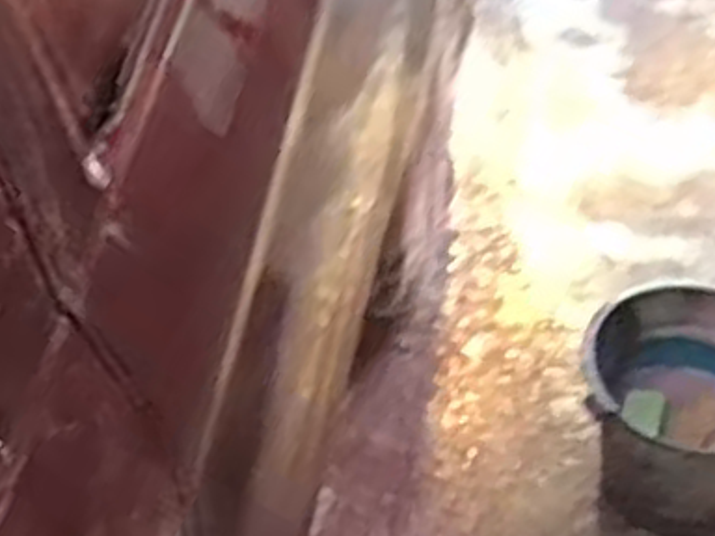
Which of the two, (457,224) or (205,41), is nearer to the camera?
(205,41)

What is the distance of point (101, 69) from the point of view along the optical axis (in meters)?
0.714

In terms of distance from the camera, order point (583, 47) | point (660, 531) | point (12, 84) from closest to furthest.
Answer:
point (12, 84)
point (660, 531)
point (583, 47)

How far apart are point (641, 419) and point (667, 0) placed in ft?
3.075

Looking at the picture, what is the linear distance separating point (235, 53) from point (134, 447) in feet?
0.924

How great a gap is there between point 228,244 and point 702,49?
1399 mm

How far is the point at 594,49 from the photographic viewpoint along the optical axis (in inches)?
84.94

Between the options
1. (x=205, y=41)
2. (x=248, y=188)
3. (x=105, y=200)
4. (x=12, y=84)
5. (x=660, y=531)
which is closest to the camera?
(x=12, y=84)

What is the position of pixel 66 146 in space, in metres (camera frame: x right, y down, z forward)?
(-0.150, -0.063, 0.677)

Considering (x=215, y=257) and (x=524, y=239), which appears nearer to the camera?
(x=215, y=257)

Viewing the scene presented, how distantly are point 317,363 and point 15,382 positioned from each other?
123.6 centimetres

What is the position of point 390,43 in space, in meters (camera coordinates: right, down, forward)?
(0.044, -0.303, 1.759)

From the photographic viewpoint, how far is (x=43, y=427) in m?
0.630

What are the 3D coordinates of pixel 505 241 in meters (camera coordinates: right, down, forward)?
(0.224, -0.041, 1.975)

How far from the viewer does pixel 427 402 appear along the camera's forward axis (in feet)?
6.080

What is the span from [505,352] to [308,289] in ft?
0.987

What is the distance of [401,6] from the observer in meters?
1.706

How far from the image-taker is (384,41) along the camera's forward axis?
1762 millimetres

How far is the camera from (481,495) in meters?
1.721

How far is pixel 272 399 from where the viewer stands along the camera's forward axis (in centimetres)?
178.3

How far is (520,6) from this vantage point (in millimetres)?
2360

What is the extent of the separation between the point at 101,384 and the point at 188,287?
1.032 ft

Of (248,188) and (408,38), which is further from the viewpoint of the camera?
(408,38)
